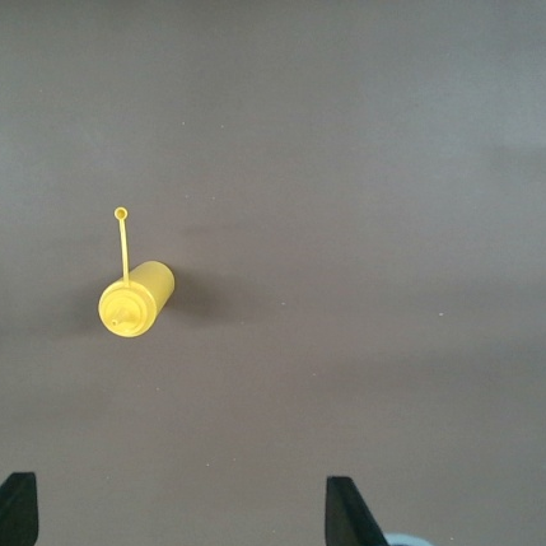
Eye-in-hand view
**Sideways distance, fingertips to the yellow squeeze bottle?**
Left by 5.5 cm

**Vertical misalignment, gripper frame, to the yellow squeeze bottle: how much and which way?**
Up by 3.5 cm

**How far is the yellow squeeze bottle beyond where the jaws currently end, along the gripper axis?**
About 23.1 cm

